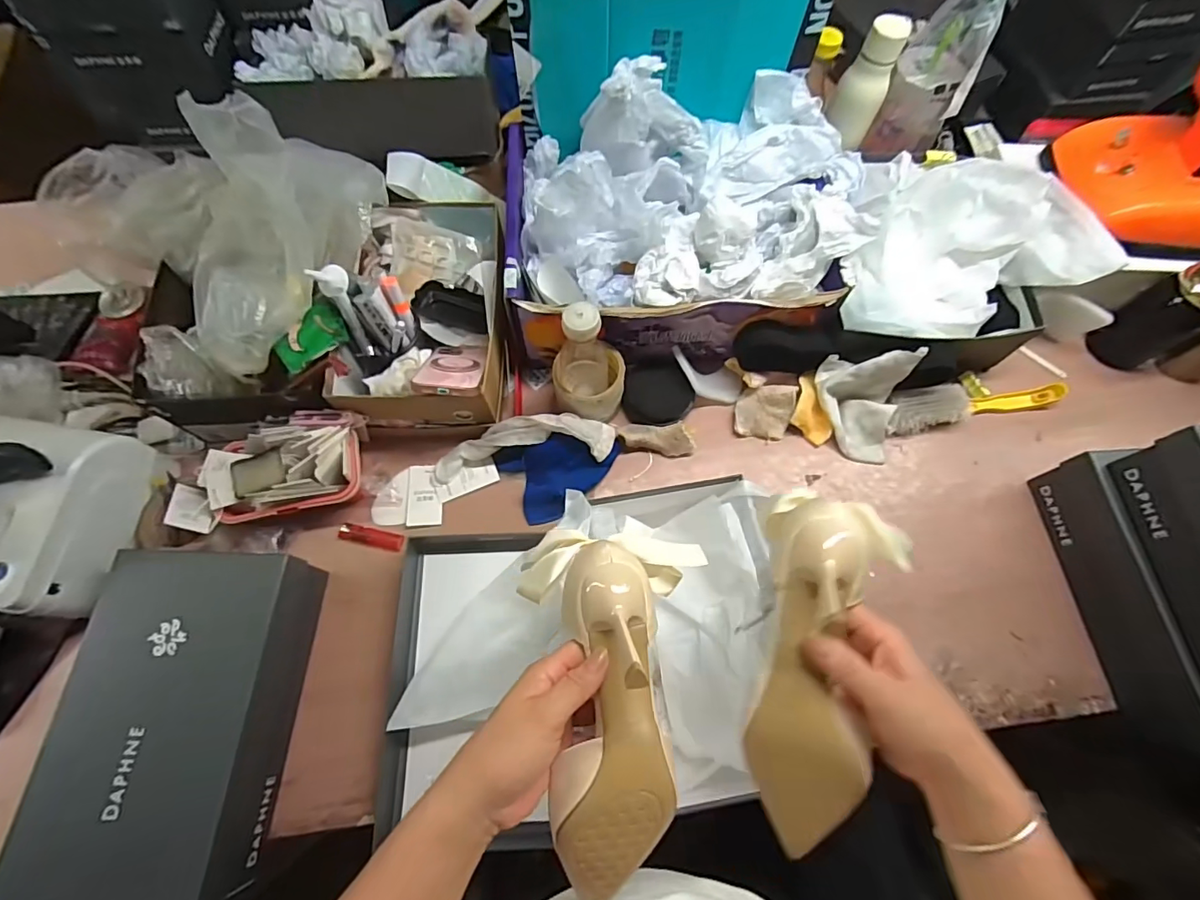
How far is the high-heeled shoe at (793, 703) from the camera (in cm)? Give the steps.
Edge pixels: (839, 501), (804, 856)
True span across the view ≈ 23.7 cm
Span in pixels = √((839 − 804)² + (856 − 501)²) = 357 px
Focal length ≈ 520 px
Depth = focal length × true span / span in pixels = 520 × 23.7 / 357 = 34.5 cm
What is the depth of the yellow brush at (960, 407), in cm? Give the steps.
Edge pixels: (891, 416), (1066, 388)
True span across the view ≈ 23.0 cm
Span in pixels = √((1066 − 891)² + (416 − 388)²) = 177 px
Depth = focal length × true span / span in pixels = 520 × 23.0 / 177 = 67.6 cm
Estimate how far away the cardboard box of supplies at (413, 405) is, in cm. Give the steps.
Edge pixels: (418, 204), (418, 427)
True span across the view ≈ 27.9 cm
Span in pixels = 427 − 204 = 223 px
Depth = focal length × true span / span in pixels = 520 × 27.9 / 223 = 65.1 cm
